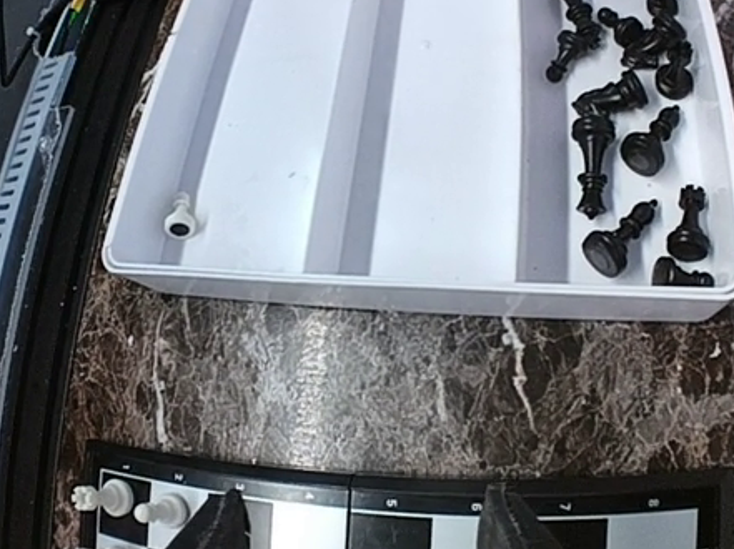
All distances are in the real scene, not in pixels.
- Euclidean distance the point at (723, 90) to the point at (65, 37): 44.6 centimetres
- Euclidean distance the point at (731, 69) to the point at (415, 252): 17.3 centimetres
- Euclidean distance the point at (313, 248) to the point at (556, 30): 15.5 centimetres
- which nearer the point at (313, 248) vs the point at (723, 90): the point at (723, 90)
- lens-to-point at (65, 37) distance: 38.5 centimetres
